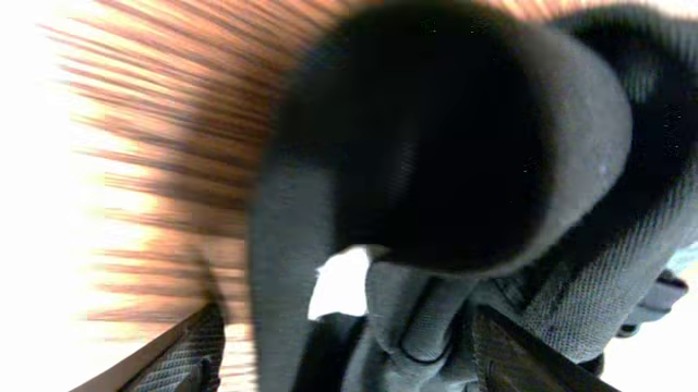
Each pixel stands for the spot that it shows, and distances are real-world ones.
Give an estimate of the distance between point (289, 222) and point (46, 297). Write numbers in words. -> Two inches
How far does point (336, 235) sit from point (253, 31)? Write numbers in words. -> Two inches
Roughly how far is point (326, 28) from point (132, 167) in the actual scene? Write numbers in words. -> Two inches
